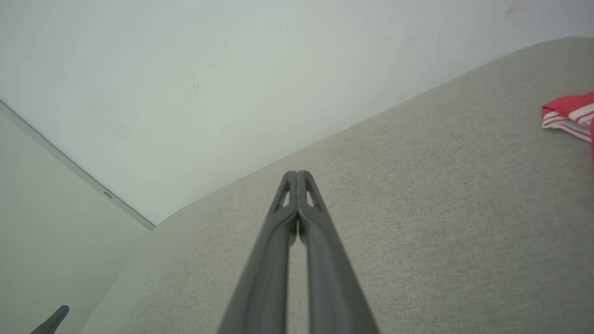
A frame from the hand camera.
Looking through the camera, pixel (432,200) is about 9.2 inches away.
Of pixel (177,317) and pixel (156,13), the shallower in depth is pixel (177,317).
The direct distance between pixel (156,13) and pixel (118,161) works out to 23.9 inches.
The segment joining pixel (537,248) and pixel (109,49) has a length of 37.2 inches.
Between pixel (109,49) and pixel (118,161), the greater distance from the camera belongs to pixel (118,161).
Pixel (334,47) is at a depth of 21.5 inches.
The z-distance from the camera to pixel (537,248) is 6.3 inches.
